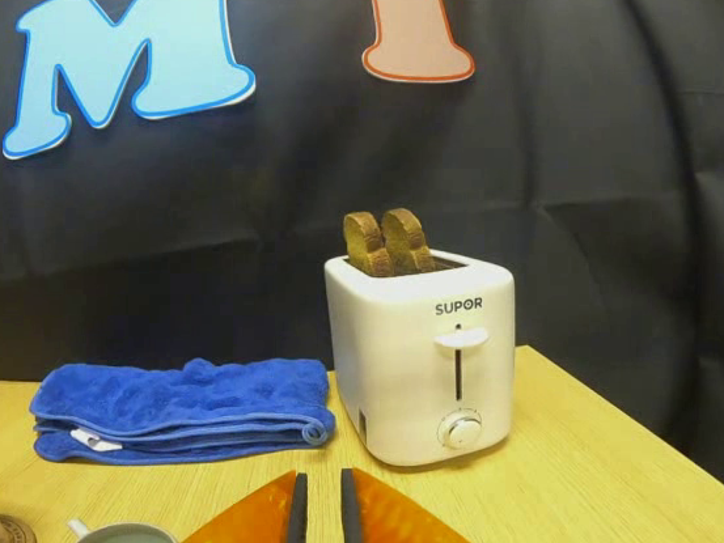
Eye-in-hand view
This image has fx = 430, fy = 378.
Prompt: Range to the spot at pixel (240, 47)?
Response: About 42.7 cm

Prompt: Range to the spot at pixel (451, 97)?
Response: About 49.2 cm

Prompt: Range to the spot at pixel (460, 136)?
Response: About 50.2 cm

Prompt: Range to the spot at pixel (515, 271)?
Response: About 53.9 cm

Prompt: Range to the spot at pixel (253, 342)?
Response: About 49.6 cm

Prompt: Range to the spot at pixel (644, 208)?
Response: About 44.9 cm

